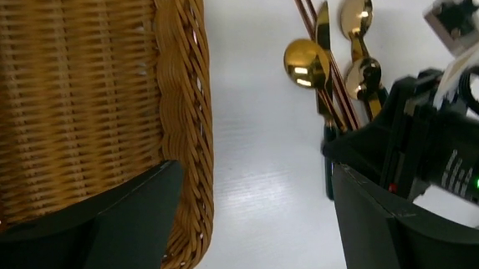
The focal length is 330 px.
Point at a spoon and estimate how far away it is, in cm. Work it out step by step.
Location: (357, 7)
Opposite edges: (341, 26), (369, 26)
Apparent size = 369 - 341 = 28 px
Real size ≈ 2.8 cm
Distance from the camera = focal length · real size / apparent size = 330 · 2.8 / 28 = 33.0 cm
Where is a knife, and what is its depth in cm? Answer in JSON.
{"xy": [322, 22], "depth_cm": 30.0}
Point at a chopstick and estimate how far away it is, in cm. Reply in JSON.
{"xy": [348, 110], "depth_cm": 33.6}
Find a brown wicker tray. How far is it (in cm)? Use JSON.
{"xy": [104, 79], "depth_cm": 22.7}
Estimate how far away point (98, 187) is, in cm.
23.7
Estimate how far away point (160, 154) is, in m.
0.25
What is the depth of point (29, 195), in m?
0.22
